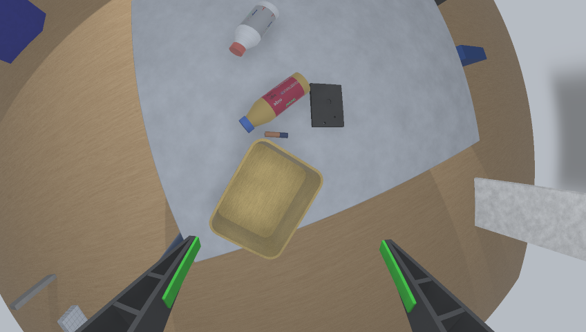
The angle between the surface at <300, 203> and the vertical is 0 deg.
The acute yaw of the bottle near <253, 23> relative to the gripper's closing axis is 63 deg.
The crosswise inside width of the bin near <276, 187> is 121 mm.
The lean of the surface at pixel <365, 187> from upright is 90 deg.
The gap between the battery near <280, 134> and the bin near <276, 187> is 10 mm.
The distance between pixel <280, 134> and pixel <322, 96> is 117 mm.
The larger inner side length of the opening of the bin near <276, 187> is 161 mm.
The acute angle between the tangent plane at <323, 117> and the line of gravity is 89 deg.
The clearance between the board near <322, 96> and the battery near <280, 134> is 51 mm.
